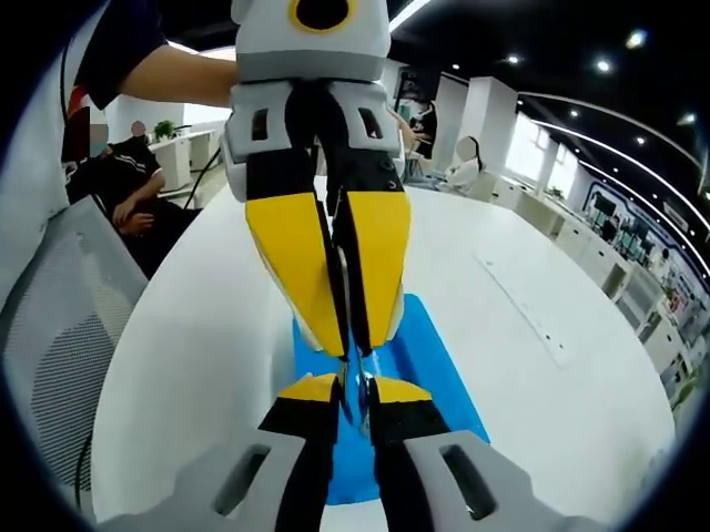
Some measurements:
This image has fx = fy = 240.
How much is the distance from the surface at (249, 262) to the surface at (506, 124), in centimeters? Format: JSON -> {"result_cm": 463.0}
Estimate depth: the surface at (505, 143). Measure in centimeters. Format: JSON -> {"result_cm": 316.1}
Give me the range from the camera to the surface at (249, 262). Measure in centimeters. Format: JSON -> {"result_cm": 31.3}
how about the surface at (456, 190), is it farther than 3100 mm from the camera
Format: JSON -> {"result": false}
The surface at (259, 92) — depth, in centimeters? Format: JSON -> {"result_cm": 8.1}
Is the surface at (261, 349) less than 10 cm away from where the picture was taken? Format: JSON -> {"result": false}
